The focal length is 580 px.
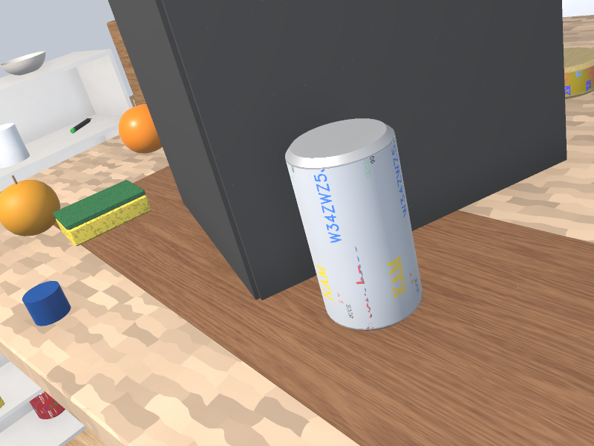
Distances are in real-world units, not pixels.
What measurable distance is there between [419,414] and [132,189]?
1.432 ft

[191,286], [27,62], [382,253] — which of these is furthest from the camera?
[27,62]

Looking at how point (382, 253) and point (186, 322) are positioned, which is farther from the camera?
point (186, 322)

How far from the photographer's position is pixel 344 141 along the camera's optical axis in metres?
0.333

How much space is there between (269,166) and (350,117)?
0.068 metres

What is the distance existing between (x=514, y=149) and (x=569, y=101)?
198 millimetres

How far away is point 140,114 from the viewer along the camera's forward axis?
31.42 inches

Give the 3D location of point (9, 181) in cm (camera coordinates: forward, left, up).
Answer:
(146.6, 72.6, 10.6)

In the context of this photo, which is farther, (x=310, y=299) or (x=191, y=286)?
(x=191, y=286)

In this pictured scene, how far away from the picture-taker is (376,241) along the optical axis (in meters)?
0.338

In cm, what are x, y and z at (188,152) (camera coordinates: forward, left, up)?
(45.6, 8.5, 5.5)

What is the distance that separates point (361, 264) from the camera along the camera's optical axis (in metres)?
0.344

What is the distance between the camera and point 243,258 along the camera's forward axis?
1.375 ft

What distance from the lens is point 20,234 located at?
2.105ft

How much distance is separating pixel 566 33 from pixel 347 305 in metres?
0.700

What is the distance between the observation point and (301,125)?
0.397 meters

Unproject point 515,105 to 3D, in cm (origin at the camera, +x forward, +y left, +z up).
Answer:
(46.6, -17.6, 9.4)

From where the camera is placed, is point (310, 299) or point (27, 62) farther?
point (27, 62)

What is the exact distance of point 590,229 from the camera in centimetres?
41.3

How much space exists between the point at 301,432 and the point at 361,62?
24.3cm

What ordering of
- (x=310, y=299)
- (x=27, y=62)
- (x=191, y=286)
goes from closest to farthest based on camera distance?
(x=310, y=299), (x=191, y=286), (x=27, y=62)

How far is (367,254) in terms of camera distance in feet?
1.119

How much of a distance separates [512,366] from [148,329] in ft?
0.850
